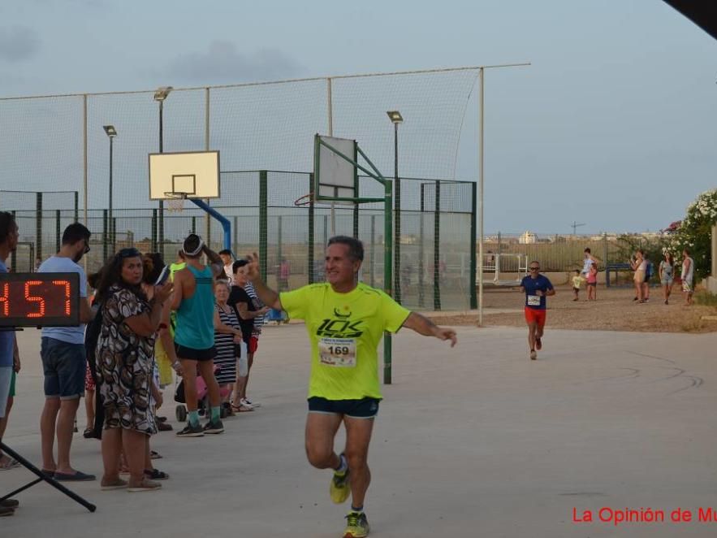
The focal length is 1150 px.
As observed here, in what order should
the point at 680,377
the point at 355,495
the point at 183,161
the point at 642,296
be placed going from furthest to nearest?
the point at 642,296, the point at 183,161, the point at 680,377, the point at 355,495

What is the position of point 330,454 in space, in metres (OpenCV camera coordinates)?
(-0.16, 1.03, 6.35)

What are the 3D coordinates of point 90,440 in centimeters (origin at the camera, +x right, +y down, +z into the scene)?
(-235, 151, 1004)

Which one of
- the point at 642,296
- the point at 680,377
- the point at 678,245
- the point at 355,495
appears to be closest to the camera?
the point at 355,495

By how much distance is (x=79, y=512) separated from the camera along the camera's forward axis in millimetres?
7041

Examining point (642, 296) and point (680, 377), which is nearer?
point (680, 377)

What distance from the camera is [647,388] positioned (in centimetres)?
1361

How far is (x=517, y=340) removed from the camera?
21466mm

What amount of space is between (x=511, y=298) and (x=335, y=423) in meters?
33.1

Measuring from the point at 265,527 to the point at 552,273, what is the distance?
4878cm

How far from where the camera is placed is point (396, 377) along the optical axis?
605 inches

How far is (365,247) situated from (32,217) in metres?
10.7

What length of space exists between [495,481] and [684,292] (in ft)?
103

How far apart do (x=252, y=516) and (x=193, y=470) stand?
1710 mm

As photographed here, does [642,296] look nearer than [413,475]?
No

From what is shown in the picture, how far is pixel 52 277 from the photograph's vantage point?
264 inches

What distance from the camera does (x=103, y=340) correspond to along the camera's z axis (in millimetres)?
7639

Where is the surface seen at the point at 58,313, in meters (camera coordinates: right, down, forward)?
(-1.75, 0.26, 6.69)

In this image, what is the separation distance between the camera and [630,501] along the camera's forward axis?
23.4ft

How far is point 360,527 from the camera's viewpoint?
6262mm

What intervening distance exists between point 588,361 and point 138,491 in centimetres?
1071

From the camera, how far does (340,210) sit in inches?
1102

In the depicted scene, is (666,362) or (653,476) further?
(666,362)
